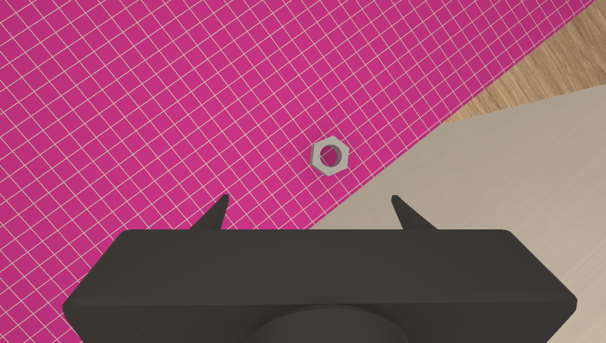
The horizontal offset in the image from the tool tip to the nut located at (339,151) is 3.2 cm right.
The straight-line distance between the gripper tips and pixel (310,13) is 19.1 cm.
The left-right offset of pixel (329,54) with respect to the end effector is 2.4 cm right.
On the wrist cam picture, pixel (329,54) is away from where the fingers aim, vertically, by 5.9 cm up.
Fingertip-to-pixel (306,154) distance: 10.3 cm.
